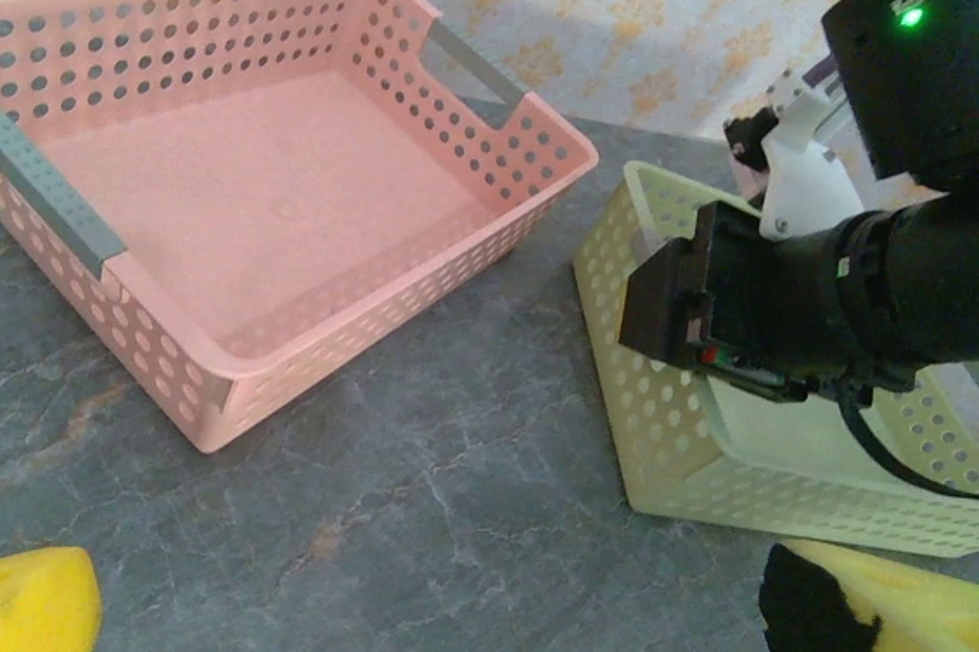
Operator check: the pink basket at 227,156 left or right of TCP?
left

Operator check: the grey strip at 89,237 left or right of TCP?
left

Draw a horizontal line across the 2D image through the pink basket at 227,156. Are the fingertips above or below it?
below

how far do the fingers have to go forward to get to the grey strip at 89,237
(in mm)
152

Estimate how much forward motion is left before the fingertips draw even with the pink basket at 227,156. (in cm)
33.3

